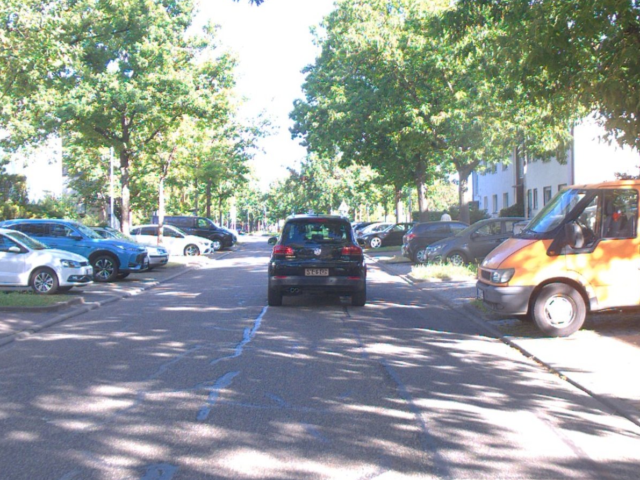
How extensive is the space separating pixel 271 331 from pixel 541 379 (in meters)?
4.69

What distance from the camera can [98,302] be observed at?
18078 millimetres

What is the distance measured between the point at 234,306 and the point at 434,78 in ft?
62.5

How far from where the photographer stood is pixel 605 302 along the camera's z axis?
11664mm

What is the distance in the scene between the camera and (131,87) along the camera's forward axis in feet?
91.6

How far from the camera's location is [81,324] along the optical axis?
14442mm

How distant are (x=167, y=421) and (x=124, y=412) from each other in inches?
26.3

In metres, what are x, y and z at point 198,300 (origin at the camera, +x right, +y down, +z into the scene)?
(-2.52, 1.19, 18.12)

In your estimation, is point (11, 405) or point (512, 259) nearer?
point (11, 405)

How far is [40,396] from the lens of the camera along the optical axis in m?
8.28

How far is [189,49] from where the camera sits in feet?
104

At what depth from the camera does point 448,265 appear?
79.9 feet

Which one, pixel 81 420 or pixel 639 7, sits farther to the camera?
pixel 639 7

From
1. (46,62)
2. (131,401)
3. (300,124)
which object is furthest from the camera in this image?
(300,124)

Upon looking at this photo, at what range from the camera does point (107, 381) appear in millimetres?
8775

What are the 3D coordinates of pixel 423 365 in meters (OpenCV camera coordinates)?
(1.13, 1.30, 9.48)

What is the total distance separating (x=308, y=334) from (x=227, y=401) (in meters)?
4.69

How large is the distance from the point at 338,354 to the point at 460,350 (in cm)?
154

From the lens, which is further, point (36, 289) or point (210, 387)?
point (36, 289)

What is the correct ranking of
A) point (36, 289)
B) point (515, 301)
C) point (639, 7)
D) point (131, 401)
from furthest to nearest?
point (36, 289) → point (639, 7) → point (515, 301) → point (131, 401)

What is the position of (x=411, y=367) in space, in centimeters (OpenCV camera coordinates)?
(96, 128, 912)

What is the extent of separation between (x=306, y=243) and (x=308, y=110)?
3452cm

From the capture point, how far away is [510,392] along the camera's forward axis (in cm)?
793
